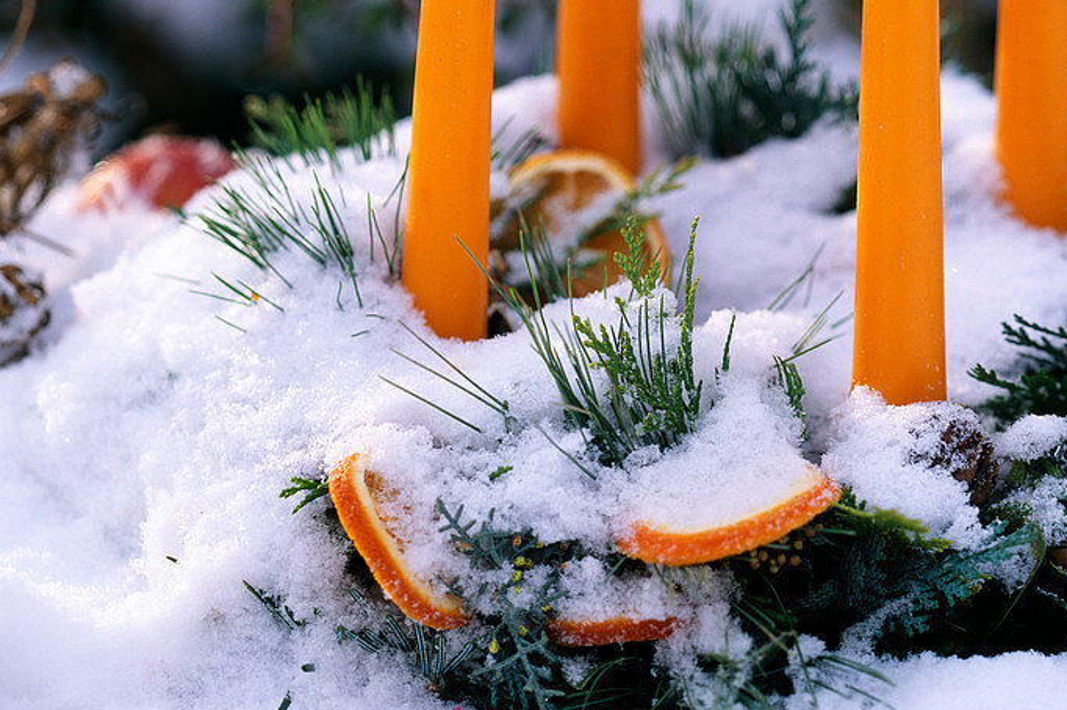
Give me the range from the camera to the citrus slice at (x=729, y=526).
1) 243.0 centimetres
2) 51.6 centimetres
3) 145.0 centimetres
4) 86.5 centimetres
2
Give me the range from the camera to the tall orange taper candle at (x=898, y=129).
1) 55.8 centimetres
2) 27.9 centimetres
1
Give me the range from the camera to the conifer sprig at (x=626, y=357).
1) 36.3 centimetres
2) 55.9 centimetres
2
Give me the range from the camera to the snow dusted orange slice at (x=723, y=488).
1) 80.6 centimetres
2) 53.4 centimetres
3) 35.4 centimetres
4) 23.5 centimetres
2
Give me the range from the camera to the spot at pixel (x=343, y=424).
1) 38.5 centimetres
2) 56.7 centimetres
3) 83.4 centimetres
2
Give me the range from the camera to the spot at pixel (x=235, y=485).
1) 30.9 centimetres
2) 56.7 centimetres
2
